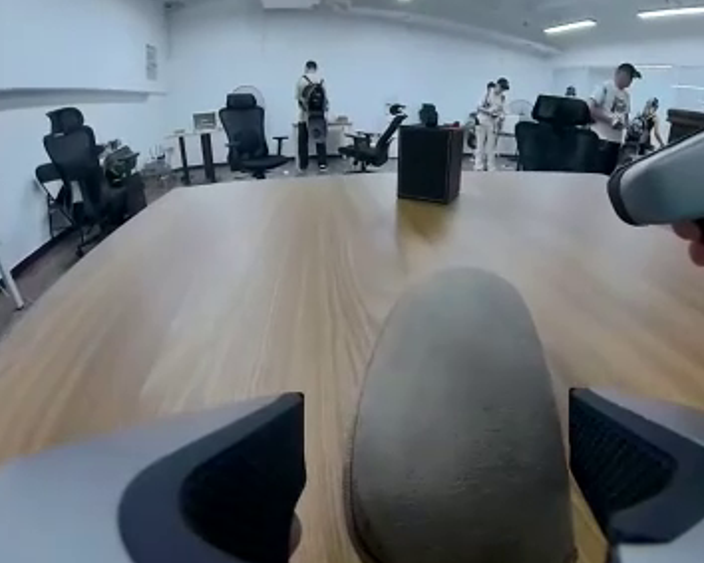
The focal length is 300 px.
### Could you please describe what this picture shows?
A gripper is positioned around a rounded grey object over a wood-grain table with a dark box at its far side, while people and black office chairs can be seen in the room behind.

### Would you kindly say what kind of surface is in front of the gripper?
It is a light brown tabletop with a wood-grain look.

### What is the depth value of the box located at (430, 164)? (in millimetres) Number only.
415

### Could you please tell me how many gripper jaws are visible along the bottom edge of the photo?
There are two gripper jaws along the bottom edge.

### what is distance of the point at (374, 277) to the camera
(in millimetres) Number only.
271

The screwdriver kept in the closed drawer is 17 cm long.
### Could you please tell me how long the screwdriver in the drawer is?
It is 17 cm long.

